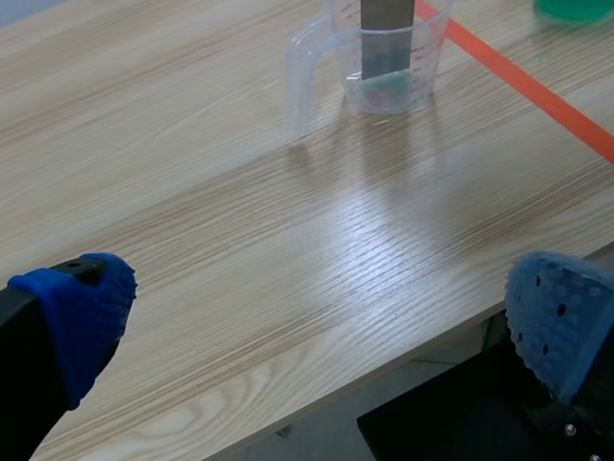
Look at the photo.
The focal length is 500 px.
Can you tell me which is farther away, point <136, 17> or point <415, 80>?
point <136, 17>
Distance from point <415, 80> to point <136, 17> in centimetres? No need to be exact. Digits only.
35
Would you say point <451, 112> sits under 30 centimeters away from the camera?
No.
